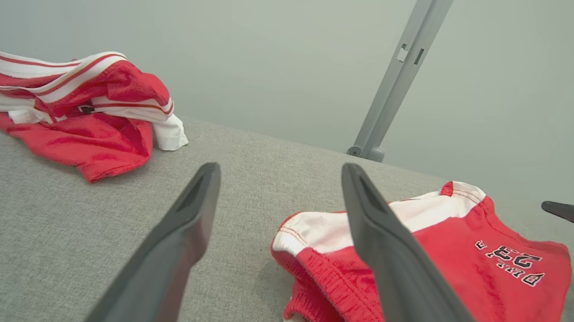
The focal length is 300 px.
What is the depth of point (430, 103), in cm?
67.7
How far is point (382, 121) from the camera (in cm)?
68.6
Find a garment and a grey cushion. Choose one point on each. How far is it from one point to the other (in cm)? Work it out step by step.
Garment: pixel (85, 108), depth ~ 29.8 cm
Grey cushion: pixel (8, 241), depth ~ 20.3 cm
Difference in the image plane ~ 10.7 cm
Depth difference = 29.8 - 20.3 = 9.5 cm
Straight-line distance = sqrt(difference in the image plane**2 + depth difference**2) = sqrt(10.7**2 + 9.5**2) = 14.3 cm
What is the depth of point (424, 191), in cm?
39.8
